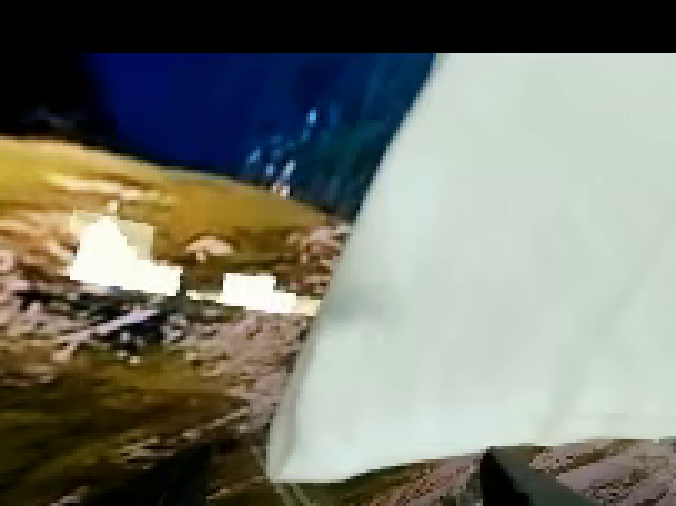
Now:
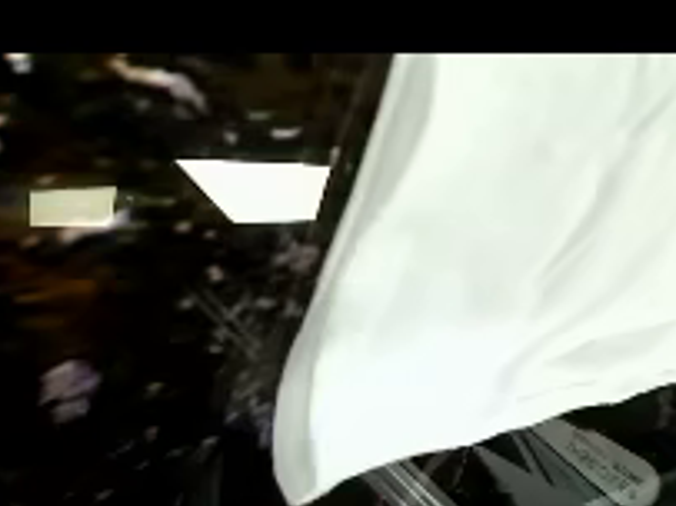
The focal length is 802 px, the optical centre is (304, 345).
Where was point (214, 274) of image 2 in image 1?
moved
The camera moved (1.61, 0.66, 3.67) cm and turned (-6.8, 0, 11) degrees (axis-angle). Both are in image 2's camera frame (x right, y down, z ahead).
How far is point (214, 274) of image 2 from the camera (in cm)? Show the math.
Same point in image 1: it moved, so can't triangulate
Depth ~ 17.4 cm
